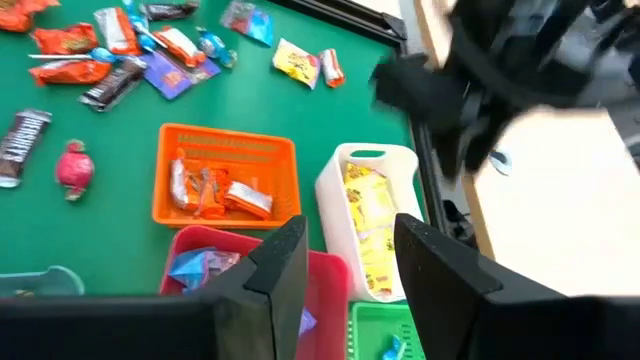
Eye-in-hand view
1. I need the actual distance from the surface at column 331, row 28 to the surface at column 50, row 115, not the on-screen one. Give it in mm. Digits only.
483
2. I need the actual distance from the surface at column 286, row 106 to the surface at column 387, row 197, not the on-screen one. Give it in mm. Digits only.
208
3. I need the actual distance from the surface at column 307, row 31 to the surface at column 528, row 117, not the on-screen one. Give it in mm. Digits only.
577
